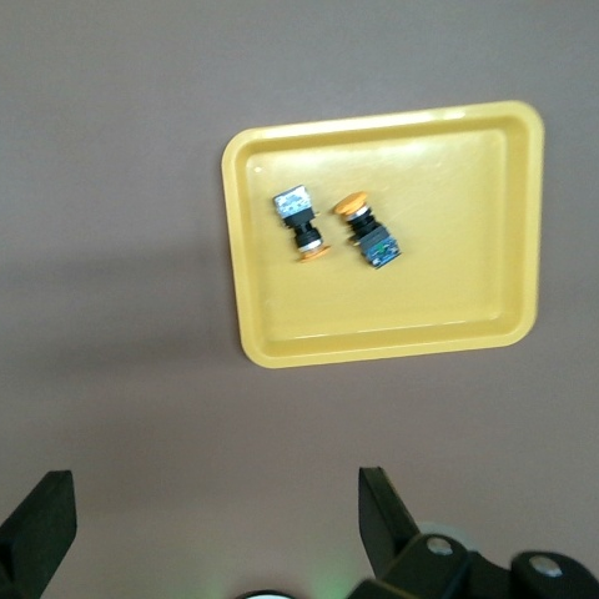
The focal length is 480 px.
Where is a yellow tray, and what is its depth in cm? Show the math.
Position in the image: (449, 177)
Opposite edges: (231, 253), (540, 219)
Apparent span = sqrt((540 - 231)**2 + (253 - 219)**2) = 311 px
True span ~ 33.9 cm
Distance = focal length * true span / apparent span = 480 * 33.9 / 311 = 52.3 cm
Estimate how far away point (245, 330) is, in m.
0.55
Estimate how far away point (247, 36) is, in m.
0.50
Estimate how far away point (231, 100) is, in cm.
51.2
